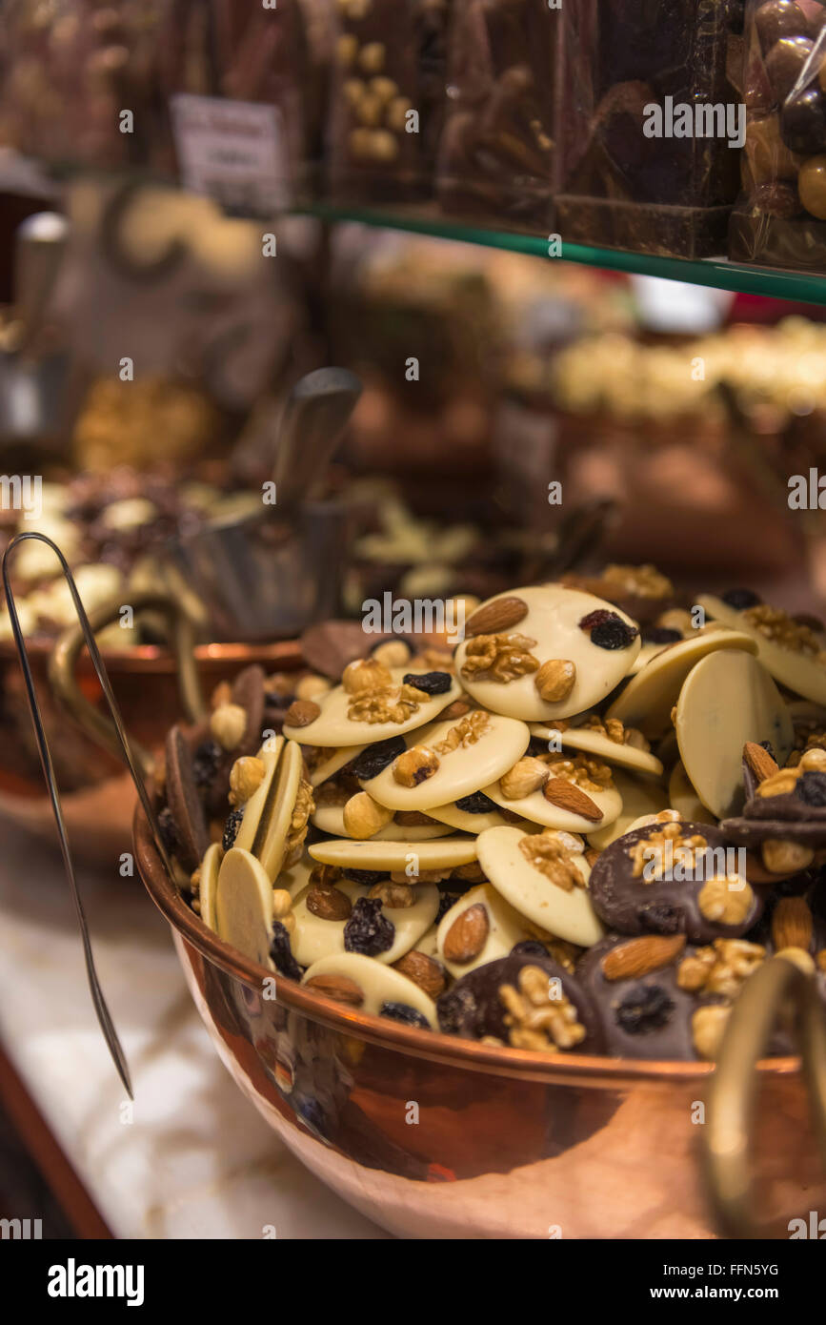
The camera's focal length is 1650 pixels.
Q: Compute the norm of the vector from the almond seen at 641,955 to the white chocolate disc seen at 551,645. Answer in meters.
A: 0.122 meters
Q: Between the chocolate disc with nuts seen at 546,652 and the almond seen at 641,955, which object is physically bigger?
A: the chocolate disc with nuts
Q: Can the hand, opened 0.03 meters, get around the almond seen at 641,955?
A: yep
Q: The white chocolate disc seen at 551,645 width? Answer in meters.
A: 0.057 meters
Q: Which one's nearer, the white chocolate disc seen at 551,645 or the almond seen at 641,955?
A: the almond
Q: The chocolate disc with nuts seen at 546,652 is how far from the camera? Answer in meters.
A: 0.560 meters
